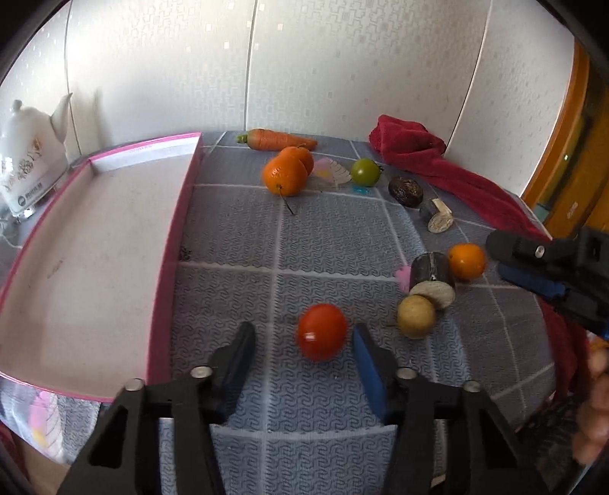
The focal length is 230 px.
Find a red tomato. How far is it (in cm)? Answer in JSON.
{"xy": [322, 325], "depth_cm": 10.7}
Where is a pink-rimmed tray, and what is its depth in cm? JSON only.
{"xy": [106, 236], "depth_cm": 15.6}
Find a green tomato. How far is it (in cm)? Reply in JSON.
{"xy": [364, 171], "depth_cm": 23.6}
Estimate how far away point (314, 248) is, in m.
0.18
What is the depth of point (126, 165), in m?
0.23
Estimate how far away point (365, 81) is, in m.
0.28
